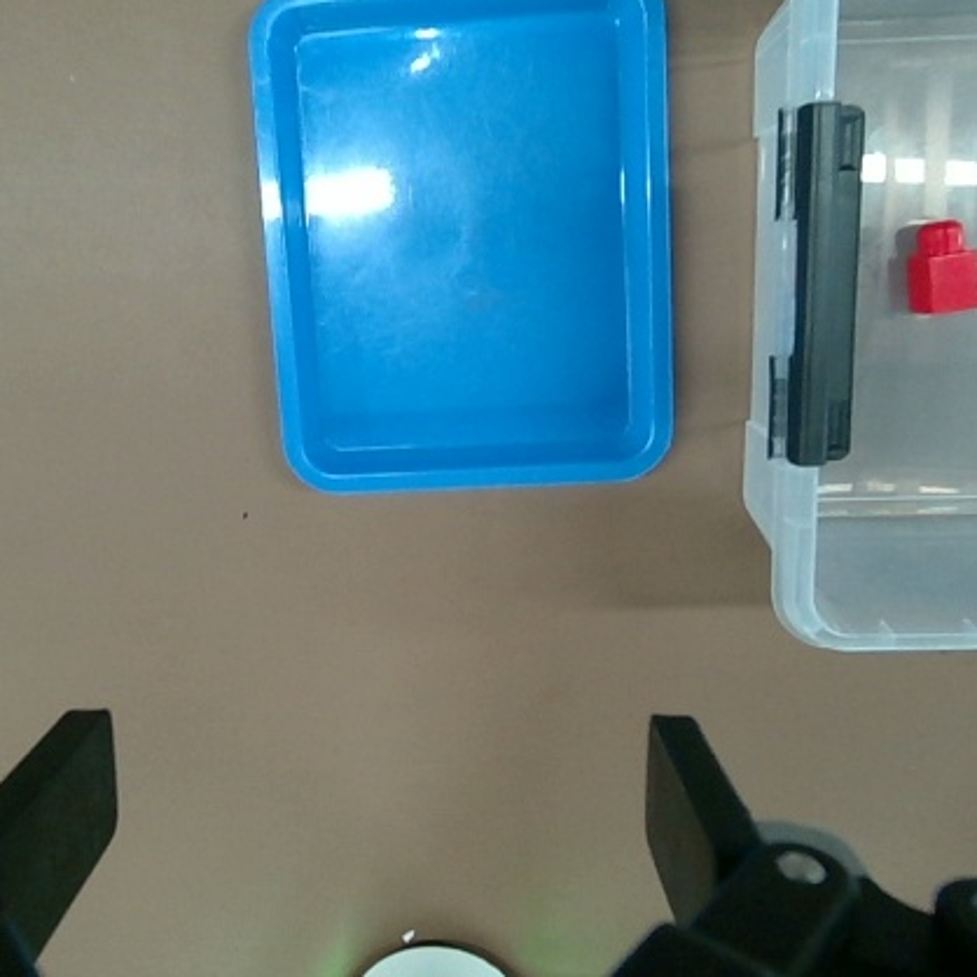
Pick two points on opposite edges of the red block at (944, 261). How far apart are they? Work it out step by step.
Real size ≈ 5.8 cm
Edge pixels: (944, 220), (944, 312)
Size in pixels = 312 - 220 = 92 px
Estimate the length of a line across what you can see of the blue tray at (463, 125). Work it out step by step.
Real size ≈ 26.3 cm
Edge pixels: (267, 246), (666, 215)
Size in pixels = √((666 - 267)² + (246 - 215)²) = 400 px
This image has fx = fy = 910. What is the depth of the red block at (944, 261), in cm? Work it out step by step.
Distance = focal length × real size / size in pixels = 910 × 5.8 / 92 = 57.4 cm
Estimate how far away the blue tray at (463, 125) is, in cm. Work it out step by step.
Distance = focal length × real size / size in pixels = 910 × 26.3 / 400 = 59.8 cm
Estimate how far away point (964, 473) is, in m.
0.628
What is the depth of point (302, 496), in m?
0.656
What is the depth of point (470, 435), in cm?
64.4
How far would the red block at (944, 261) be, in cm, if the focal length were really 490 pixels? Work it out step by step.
Distance = focal length × real size / size in pixels = 490 × 5.8 / 92 = 30.9 cm
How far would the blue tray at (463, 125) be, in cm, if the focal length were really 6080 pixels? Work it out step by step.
Distance = focal length × real size / size in pixels = 6080 × 26.3 / 400 = 399.8 cm
